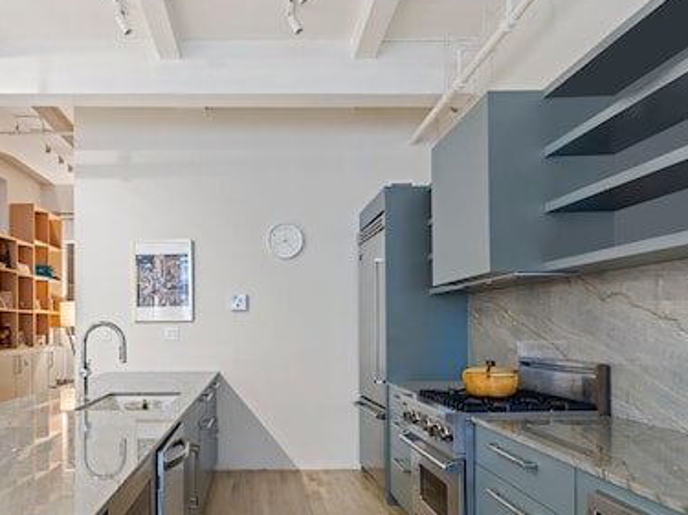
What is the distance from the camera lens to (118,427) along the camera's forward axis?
2.10 meters

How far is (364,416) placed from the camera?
195 inches

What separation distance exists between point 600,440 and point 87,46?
3944 millimetres

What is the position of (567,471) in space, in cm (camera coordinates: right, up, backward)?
(66, -65, -192)

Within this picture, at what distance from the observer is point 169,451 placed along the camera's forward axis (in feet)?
6.90

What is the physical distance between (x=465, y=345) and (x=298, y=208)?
1871 mm

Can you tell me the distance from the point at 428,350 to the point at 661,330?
6.45ft

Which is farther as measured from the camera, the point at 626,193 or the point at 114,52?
the point at 114,52

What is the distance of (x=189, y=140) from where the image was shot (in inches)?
208

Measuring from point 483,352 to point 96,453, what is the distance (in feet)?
9.58

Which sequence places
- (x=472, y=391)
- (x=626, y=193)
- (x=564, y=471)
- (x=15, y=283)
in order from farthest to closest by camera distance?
(x=15, y=283) → (x=472, y=391) → (x=626, y=193) → (x=564, y=471)

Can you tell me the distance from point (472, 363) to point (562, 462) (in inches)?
93.7

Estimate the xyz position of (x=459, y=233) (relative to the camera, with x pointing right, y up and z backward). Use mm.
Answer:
(565, 111, -3259)

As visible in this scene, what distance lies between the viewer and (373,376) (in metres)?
4.59

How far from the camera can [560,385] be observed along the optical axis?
3.09 m

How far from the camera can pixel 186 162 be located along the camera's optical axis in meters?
5.25

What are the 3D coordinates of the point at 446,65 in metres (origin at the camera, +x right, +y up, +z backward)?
(0.69, 1.32, -4.59)

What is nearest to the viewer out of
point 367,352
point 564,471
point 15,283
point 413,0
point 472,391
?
point 564,471

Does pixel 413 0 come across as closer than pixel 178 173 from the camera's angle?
Yes

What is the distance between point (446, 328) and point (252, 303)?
1.71 meters

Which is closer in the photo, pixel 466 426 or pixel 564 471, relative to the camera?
pixel 564 471

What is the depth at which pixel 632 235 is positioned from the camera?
2.77 metres

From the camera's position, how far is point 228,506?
4.03 metres
